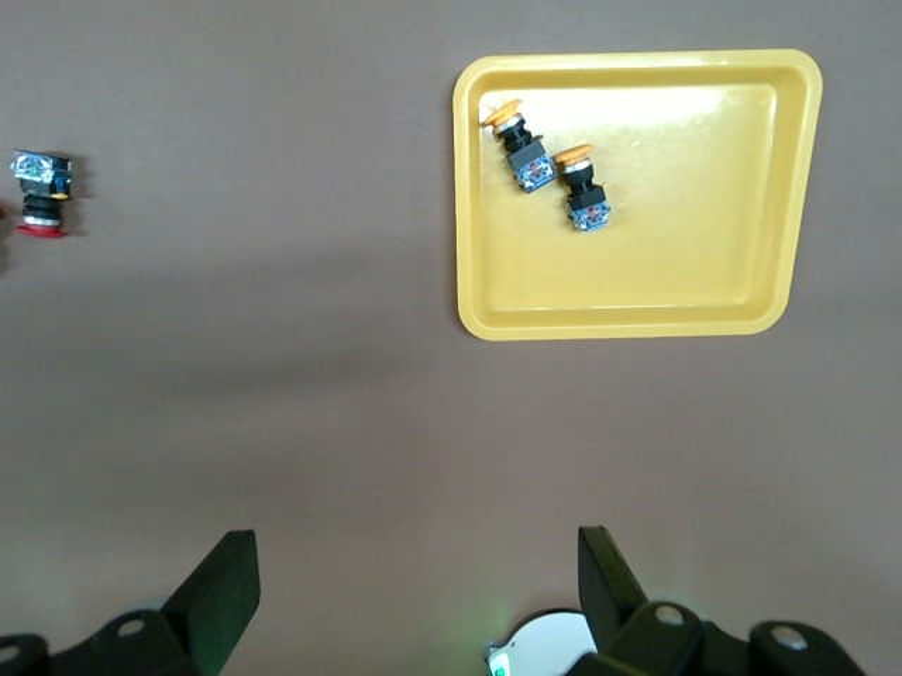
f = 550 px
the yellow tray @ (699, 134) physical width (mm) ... 330
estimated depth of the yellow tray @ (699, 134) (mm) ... 519
